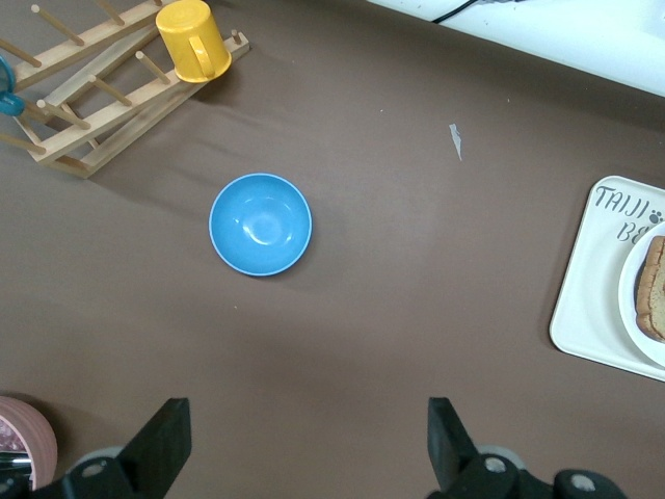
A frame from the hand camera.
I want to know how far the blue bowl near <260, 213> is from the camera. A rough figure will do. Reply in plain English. Estimated at 56 cm.
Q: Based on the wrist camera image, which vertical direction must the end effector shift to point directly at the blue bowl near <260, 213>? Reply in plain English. Up.
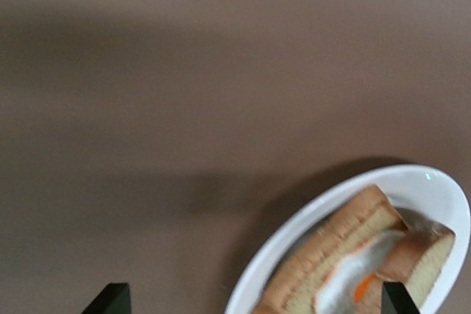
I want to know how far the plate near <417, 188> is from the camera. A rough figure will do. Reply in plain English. Estimated at 31 cm.
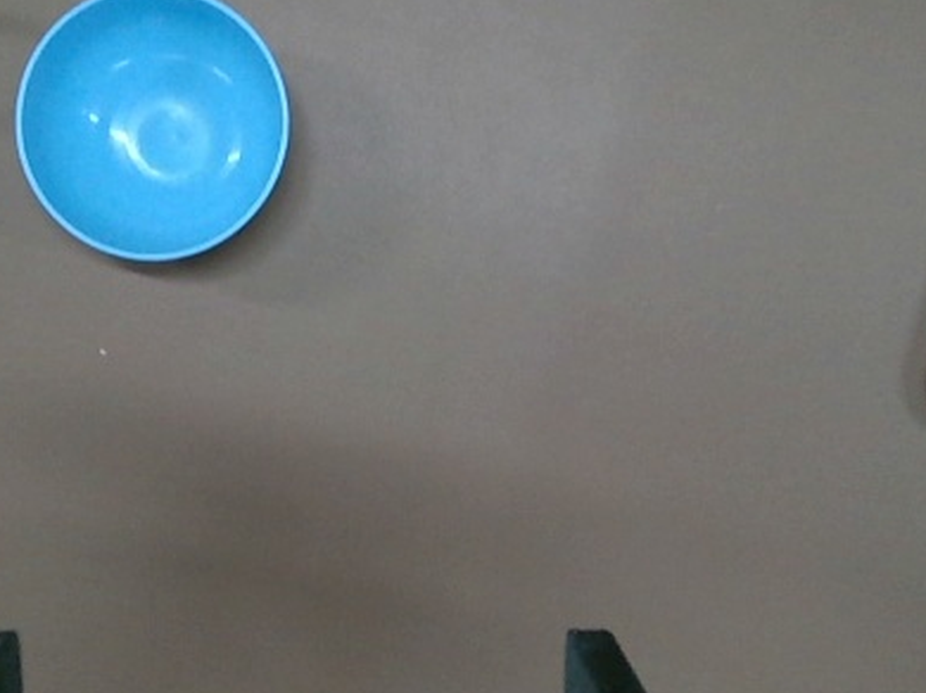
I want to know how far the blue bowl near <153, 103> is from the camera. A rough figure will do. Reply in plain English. Estimated at 49 cm.
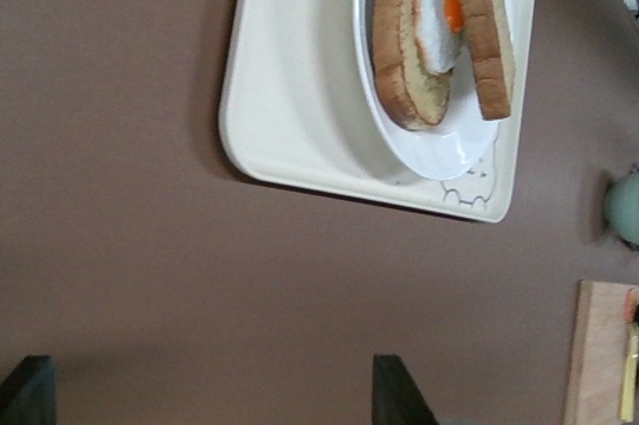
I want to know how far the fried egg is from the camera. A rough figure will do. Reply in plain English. Estimated at 36 cm.
